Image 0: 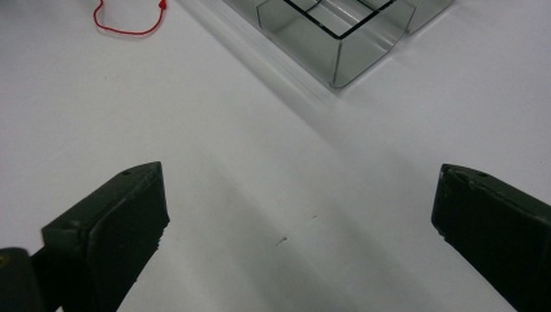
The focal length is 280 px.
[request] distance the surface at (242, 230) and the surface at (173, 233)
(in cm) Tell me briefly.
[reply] Somewhere around 3 cm.
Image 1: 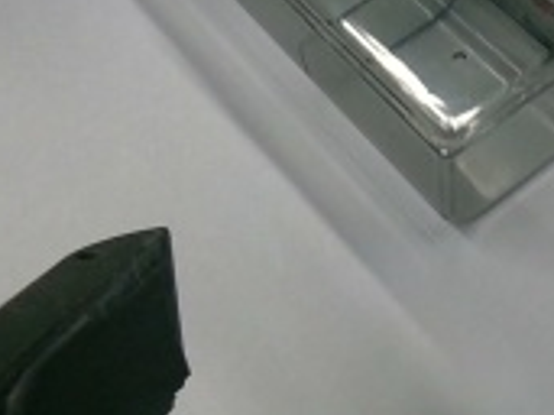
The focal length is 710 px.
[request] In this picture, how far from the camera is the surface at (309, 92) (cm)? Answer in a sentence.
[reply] The surface at (309, 92) sits about 22 cm away.
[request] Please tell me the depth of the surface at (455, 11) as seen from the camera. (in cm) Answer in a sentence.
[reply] It's 22 cm away.
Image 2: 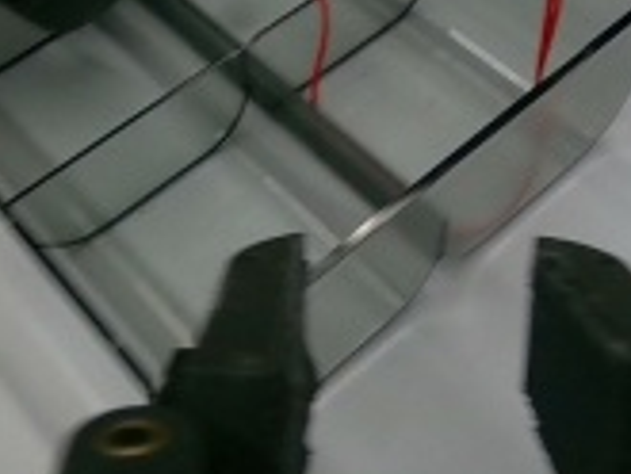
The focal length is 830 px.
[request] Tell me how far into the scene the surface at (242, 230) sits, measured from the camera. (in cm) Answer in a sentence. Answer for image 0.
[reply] The depth is 14 cm.
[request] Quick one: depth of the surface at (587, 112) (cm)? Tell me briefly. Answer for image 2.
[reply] 17 cm or so.
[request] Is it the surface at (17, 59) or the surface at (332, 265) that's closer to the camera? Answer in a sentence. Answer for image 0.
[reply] Pretty sure it's the surface at (332, 265).
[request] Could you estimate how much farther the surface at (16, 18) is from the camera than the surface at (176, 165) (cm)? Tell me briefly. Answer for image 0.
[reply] 6 cm more distance.
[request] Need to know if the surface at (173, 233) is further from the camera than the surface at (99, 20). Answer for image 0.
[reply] No.
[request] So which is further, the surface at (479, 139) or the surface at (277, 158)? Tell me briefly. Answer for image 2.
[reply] Looks like the surface at (277, 158).
